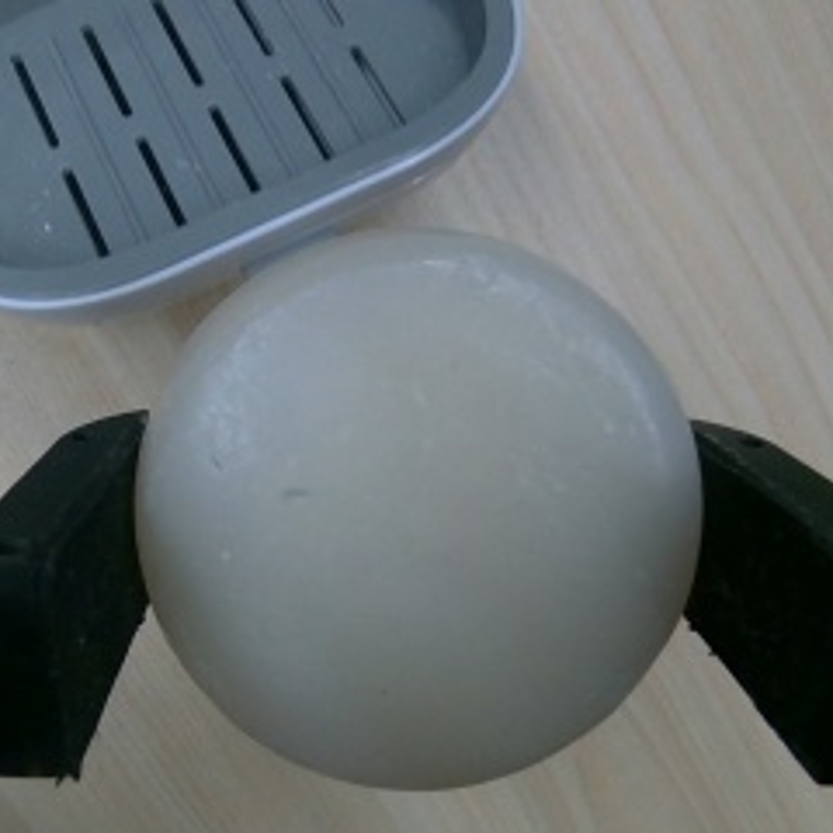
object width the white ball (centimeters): 6
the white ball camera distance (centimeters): 8
